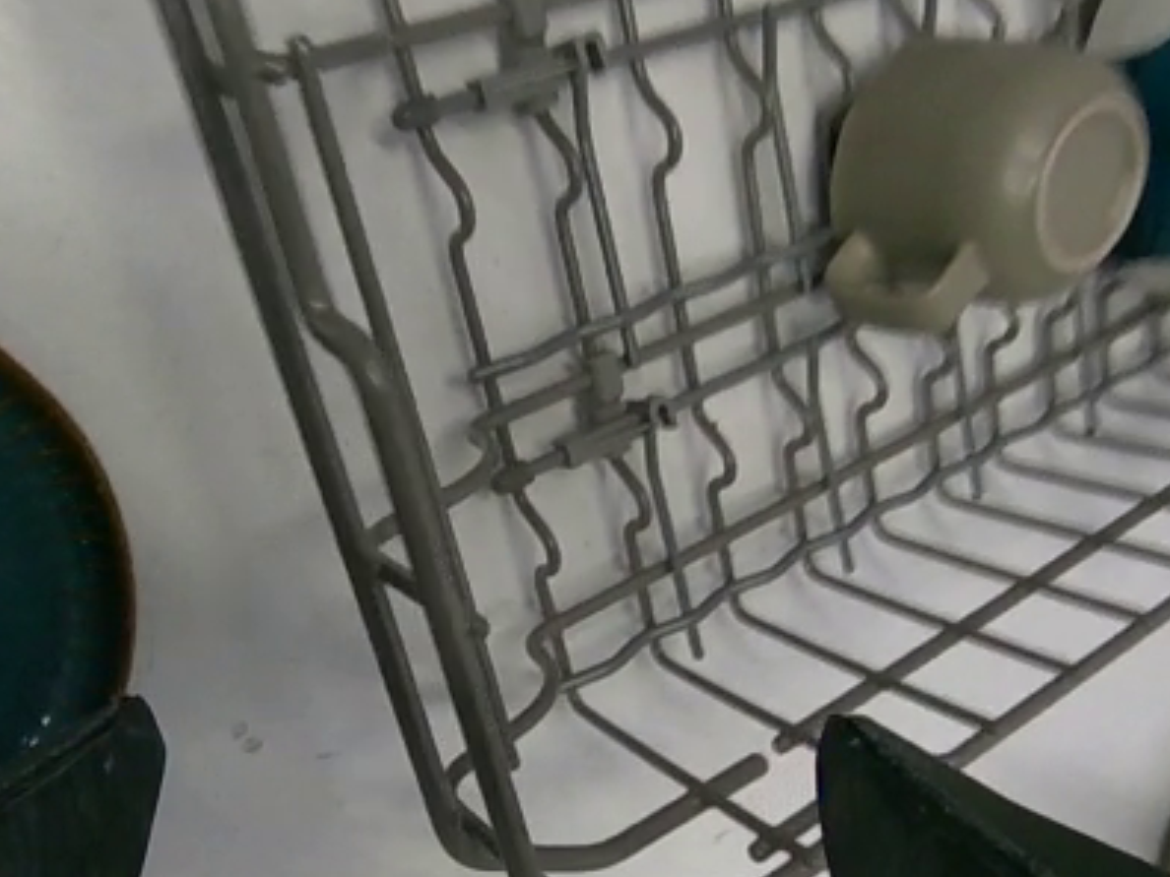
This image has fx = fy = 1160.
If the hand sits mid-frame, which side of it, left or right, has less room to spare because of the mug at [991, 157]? right
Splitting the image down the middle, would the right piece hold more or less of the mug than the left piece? more
